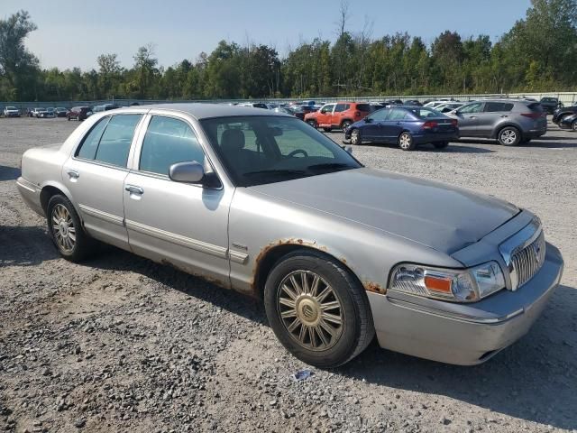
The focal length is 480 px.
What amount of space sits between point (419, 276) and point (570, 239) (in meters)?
3.94

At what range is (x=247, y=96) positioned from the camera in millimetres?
79562

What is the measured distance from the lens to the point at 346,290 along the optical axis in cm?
280

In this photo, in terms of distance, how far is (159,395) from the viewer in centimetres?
282

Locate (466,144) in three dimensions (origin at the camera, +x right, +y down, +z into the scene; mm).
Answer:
(6468, -2604, 17438)

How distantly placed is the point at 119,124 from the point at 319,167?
198 centimetres

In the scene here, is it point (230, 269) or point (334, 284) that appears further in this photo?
point (230, 269)

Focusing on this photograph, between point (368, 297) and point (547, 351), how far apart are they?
1452 millimetres

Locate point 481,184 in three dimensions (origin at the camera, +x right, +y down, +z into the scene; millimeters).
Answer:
(3736, -618, 9273)

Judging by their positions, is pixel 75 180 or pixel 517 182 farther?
pixel 517 182

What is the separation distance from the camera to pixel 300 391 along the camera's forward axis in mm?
2867

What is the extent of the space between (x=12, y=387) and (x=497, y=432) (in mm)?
2795

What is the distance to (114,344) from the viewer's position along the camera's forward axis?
340 centimetres

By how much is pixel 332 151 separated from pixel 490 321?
2317 mm

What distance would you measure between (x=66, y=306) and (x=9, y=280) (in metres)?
0.99

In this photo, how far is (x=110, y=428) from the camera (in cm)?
255

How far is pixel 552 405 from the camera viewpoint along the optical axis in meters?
2.71

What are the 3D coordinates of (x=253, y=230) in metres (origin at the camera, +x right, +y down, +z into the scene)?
(-0.23, 0.09, 3.19)

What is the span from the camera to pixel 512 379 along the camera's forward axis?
296 cm

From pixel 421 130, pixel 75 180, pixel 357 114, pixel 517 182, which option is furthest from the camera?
pixel 357 114

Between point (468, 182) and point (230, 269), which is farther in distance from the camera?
point (468, 182)

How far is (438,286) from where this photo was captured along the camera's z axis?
258 centimetres

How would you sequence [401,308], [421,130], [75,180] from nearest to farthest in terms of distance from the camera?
[401,308]
[75,180]
[421,130]
